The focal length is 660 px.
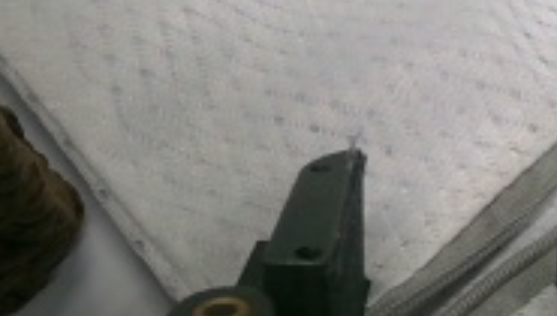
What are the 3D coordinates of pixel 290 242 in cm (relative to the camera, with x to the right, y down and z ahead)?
(0.2, 1.0, 7.5)

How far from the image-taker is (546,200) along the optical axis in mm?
113

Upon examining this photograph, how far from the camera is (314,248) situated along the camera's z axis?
7.3 centimetres

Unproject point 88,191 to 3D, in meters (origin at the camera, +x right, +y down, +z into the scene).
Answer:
(-0.033, 0.006, 0.125)

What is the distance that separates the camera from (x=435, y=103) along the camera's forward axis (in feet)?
0.416

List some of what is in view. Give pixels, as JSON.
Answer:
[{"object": "white mesh laundry bag", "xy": [483, 4]}]

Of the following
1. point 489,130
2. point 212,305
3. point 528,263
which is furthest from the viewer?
point 489,130

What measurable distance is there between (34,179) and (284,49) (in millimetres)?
58

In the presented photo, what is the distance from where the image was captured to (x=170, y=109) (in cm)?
13.2

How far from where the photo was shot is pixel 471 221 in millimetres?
113

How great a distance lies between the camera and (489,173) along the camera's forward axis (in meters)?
0.117

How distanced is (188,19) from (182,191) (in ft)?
0.138

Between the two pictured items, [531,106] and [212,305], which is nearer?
[212,305]

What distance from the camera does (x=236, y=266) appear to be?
112 mm

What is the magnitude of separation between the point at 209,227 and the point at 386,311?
1.40 inches

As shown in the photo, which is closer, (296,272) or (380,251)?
(296,272)

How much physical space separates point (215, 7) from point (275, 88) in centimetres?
2.6

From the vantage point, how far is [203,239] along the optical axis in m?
0.116
